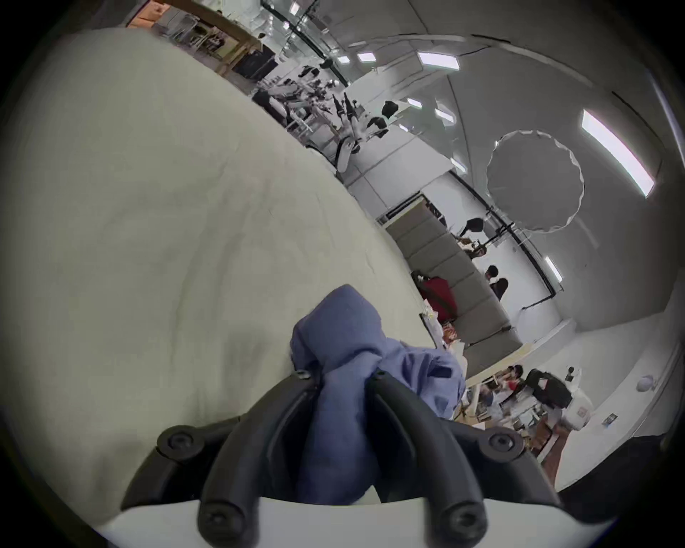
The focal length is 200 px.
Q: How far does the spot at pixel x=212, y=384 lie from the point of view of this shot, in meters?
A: 0.078 meters
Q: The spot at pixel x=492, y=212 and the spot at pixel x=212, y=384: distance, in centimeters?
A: 814.4 centimeters
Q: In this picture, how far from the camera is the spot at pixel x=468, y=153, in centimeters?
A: 647.9 centimeters
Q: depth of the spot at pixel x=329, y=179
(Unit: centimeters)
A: 77.6 centimeters
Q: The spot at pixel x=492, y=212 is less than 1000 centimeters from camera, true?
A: yes
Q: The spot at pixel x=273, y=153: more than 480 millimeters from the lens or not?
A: no
